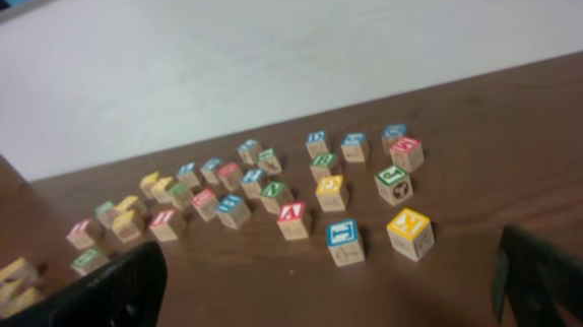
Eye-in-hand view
For someone standing across from the camera and looking straight back at it, is the block located at [409, 229] to the left or right of the blue-faced cube located at [234, 213]? Answer: left
If a tool must reach the blue-faced cube located at [234, 213] from the side facing the block located at [409, 229], is that left or right, from the camera's view? Answer: right
